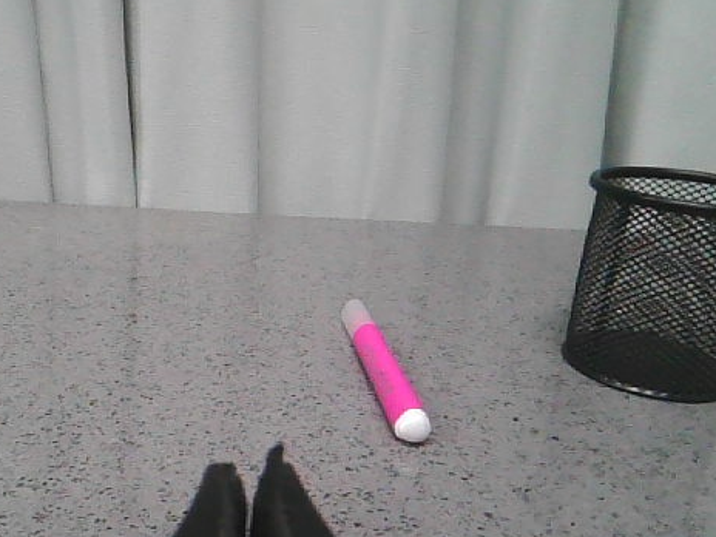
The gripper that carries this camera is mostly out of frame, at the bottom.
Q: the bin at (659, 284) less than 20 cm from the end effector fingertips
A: No
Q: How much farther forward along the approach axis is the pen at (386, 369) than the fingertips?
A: 21.9 cm
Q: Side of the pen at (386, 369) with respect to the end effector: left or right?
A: Right
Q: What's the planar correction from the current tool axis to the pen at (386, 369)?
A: Right: 6.6 cm; down: 8.1 cm
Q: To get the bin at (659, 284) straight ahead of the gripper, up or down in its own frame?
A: Down
